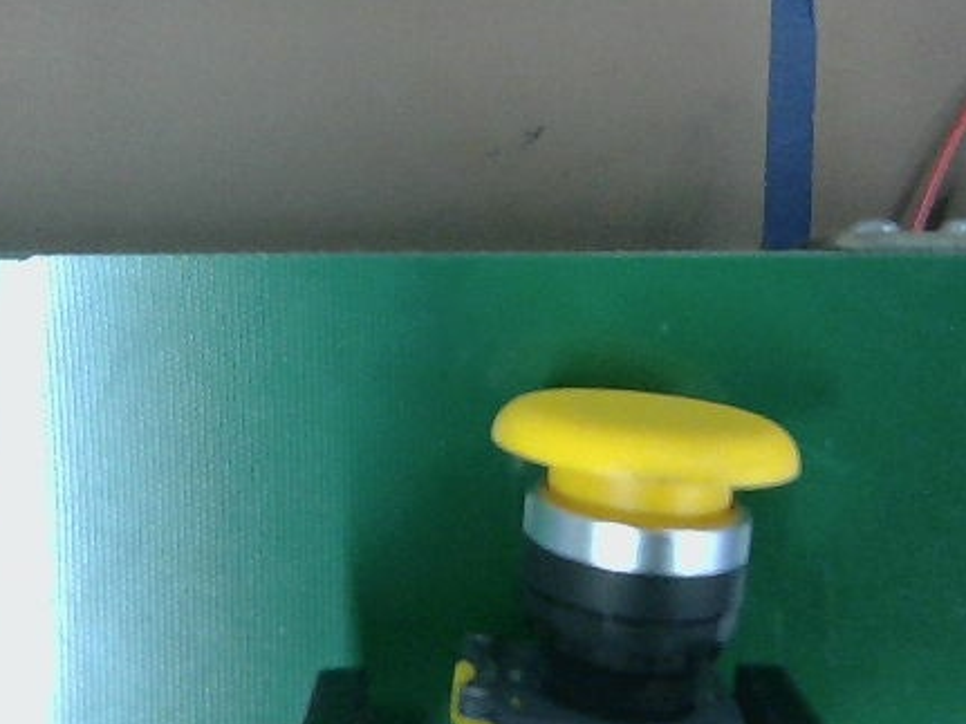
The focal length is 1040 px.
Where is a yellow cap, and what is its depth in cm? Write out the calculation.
Location: (633, 458)
Edge pixels: (496, 441), (797, 477)
Apparent size = √((797 - 496)² + (477 - 441)²) = 303 px
Actual size ≈ 4.2 cm
Distance = focal length × actual size / apparent size = 1040 × 4.2 / 303 = 14.4 cm
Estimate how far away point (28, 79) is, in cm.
22.9
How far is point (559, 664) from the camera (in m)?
0.138
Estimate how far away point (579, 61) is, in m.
0.227
